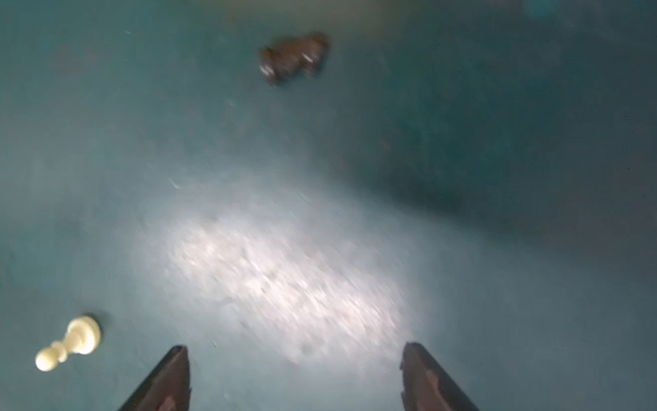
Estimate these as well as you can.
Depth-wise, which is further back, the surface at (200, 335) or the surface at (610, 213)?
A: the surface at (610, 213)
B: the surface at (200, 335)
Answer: B
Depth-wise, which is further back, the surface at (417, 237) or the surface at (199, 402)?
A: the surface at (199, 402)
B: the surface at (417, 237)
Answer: A
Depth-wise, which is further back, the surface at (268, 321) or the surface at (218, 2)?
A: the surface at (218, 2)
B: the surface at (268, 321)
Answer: B
